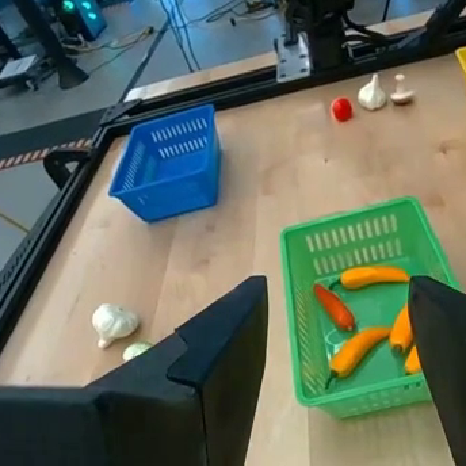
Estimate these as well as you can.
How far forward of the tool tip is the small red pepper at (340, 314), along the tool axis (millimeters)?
199 millimeters
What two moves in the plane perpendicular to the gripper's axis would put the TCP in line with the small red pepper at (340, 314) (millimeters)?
20 millimeters right, then 124 millimeters down
